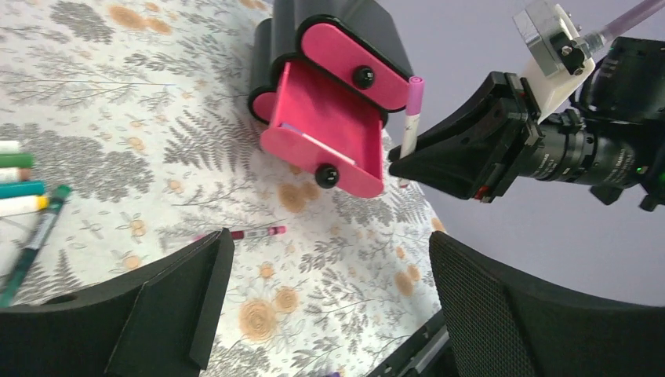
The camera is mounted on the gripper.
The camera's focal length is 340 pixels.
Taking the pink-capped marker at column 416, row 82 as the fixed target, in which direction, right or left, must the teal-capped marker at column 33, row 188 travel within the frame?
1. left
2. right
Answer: 2.
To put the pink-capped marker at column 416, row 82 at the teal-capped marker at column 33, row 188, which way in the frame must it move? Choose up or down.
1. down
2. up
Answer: 1.
